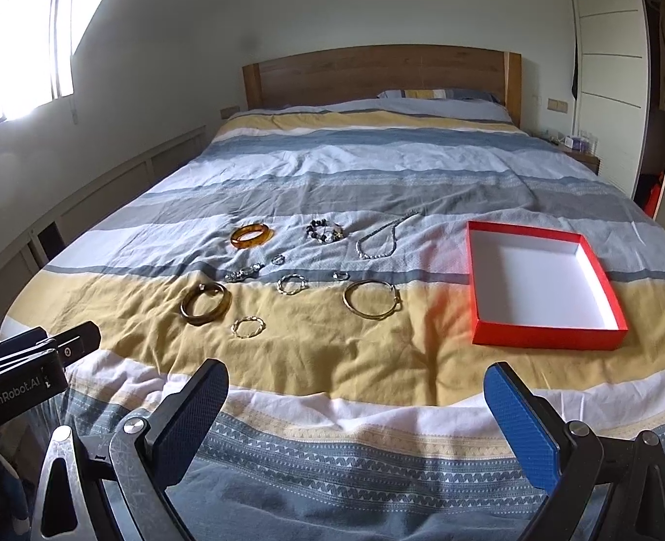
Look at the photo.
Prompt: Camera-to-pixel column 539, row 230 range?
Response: Close to 38.1 cm.

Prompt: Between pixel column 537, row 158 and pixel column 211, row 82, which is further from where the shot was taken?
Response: It would be pixel column 211, row 82.

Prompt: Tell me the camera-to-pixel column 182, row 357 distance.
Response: Roughly 31.7 cm from the viewpoint.

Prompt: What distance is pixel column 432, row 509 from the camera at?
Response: It's roughly 16.2 cm from the lens.

